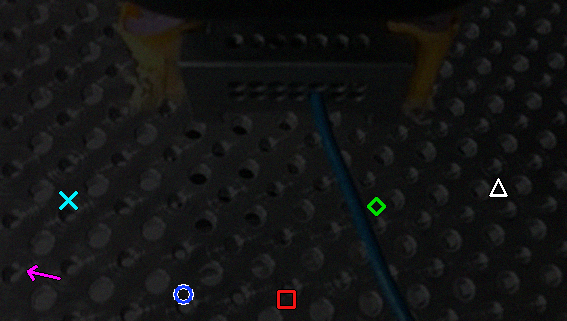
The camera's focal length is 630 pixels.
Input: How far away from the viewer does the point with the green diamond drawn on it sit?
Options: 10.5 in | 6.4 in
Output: 10.5 in
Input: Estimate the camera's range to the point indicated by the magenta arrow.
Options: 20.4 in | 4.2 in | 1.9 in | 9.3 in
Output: 9.3 in
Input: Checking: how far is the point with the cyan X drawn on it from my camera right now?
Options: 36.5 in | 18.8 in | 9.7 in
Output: 9.7 in
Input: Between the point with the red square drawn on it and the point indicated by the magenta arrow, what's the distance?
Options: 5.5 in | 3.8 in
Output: 3.8 in
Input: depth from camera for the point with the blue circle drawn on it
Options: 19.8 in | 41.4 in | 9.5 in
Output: 9.5 in
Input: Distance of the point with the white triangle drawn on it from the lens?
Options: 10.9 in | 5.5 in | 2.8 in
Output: 10.9 in
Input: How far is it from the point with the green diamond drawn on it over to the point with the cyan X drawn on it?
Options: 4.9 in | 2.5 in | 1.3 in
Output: 4.9 in
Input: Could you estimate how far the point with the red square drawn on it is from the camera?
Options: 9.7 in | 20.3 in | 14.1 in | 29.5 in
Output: 9.7 in
